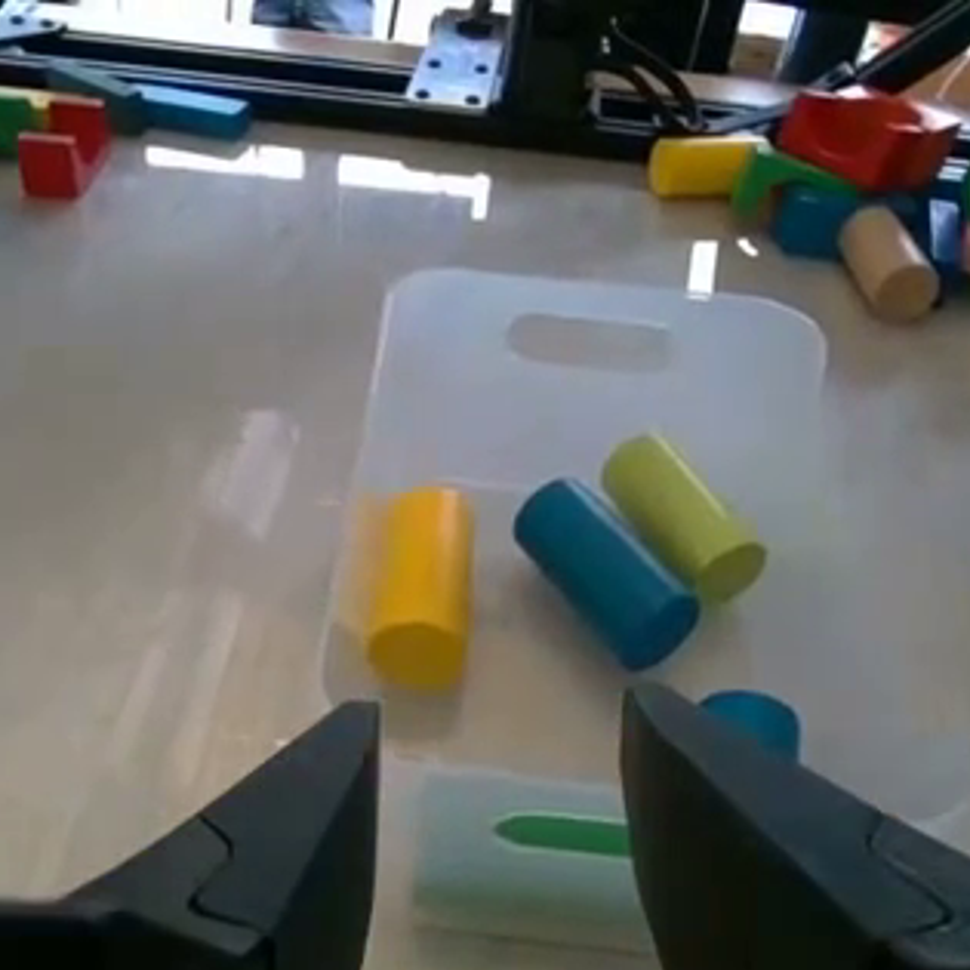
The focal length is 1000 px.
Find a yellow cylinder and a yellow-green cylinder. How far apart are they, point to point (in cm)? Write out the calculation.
Yellow cylinder: pixel (420, 598), depth ~ 28.7 cm
Yellow-green cylinder: pixel (694, 534), depth ~ 31.2 cm
Offset across the image ~ 8.9 cm
Depth offset = 31.2 - 28.7 = 2.5 cm
Straight-line distance = sqrt(offset across the image**2 + depth offset**2) = sqrt(8.9**2 + 2.5**2) = 9.2 cm
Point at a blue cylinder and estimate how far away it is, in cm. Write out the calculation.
Position in the image: (620, 586)
Edges: (534, 493), (674, 649)
Size in the image = sqrt((674 - 534)**2 + (649 - 493)**2) = 210 px
Real size ~ 6.6 cm
Distance from the camera = focal length * real size / size in the image = 1000 * 6.6 / 210 = 31.4 cm
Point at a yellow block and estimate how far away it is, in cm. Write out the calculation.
Position in the image: (694, 164)
Edges: (651, 166), (743, 166)
Size in the image = 743 - 651 = 92 px
Real size ~ 5.2 cm
Distance from the camera = focal length * real size / size in the image = 1000 * 5.2 / 92 = 56.5 cm
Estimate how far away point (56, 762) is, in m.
0.28
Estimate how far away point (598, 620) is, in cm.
30.2
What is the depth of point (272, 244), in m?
0.50
